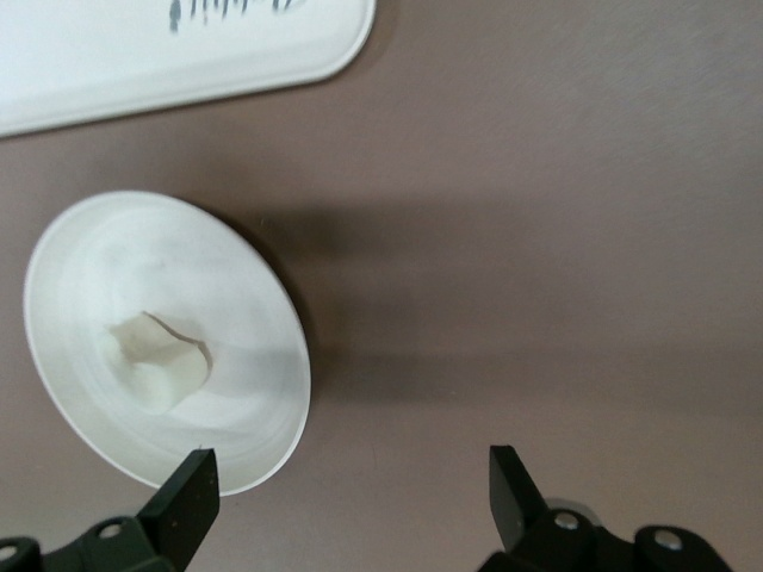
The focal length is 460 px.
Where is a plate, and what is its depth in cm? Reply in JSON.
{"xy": [239, 299], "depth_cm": 27.4}
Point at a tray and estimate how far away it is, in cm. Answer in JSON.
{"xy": [143, 60], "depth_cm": 24.9}
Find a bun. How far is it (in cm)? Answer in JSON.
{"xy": [156, 358], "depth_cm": 28.9}
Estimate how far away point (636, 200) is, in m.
0.211
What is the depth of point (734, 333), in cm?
21.5
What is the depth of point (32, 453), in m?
0.368
